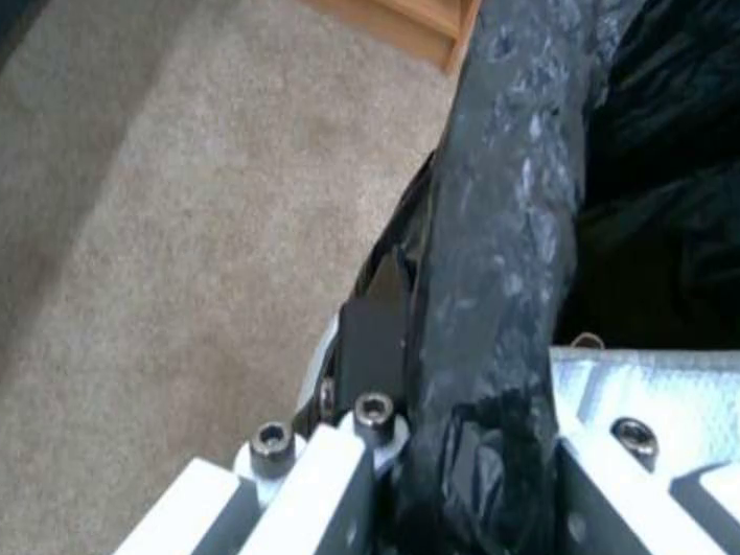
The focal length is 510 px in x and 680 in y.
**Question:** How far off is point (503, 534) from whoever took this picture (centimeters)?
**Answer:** Around 7.9 centimeters.

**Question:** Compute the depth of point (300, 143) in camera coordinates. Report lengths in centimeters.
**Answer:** Around 75.5 centimeters.

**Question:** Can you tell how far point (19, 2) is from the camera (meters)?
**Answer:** Around 0.429 meters.

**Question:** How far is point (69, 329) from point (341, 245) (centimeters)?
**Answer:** Around 33.1 centimeters.

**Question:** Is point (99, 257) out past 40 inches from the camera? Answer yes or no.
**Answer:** No.

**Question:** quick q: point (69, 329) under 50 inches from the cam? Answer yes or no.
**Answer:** Yes.

